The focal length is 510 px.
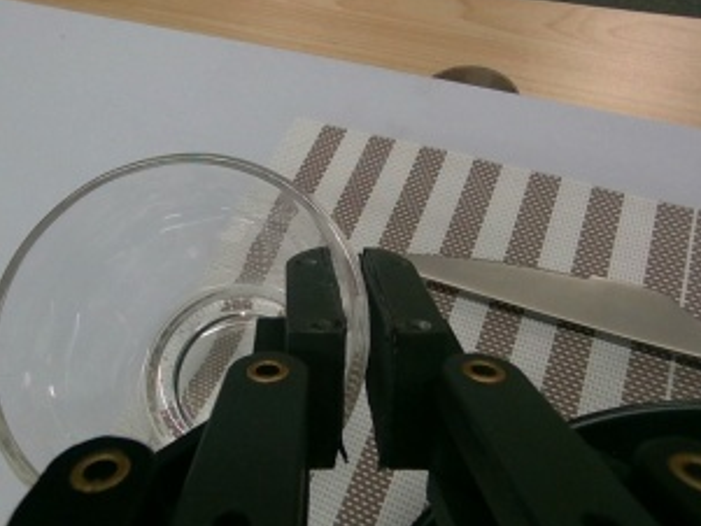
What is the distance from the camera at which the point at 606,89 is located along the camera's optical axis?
0.251 meters

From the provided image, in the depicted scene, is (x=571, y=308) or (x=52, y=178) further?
(x=52, y=178)

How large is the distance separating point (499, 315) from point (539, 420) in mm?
119

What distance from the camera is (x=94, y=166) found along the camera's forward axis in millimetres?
233

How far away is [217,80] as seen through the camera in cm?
25.2

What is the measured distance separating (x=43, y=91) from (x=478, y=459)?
0.297 meters

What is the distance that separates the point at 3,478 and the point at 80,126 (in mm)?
167

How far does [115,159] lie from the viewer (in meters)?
0.233

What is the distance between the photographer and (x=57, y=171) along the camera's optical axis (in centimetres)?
23.3

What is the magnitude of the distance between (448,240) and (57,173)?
18.6 cm

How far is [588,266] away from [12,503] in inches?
8.48

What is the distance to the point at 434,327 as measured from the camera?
0.082 metres

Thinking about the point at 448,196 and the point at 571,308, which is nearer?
the point at 571,308

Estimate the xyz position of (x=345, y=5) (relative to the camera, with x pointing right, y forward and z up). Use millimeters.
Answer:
(-3, 303, 155)

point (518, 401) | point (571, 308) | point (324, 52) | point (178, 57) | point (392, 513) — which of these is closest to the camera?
point (518, 401)

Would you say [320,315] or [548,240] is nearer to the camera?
[320,315]

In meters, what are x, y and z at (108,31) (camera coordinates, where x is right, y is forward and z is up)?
(-0.141, 0.282, 0.136)

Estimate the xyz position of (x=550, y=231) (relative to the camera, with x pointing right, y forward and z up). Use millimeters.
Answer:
(73, 193, 12)

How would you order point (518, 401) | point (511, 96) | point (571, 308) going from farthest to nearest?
point (511, 96) → point (571, 308) → point (518, 401)

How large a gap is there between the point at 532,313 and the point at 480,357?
109 mm

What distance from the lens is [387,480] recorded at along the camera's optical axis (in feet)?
0.518

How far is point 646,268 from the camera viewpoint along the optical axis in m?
0.183

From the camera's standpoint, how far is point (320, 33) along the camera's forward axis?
11.55 inches
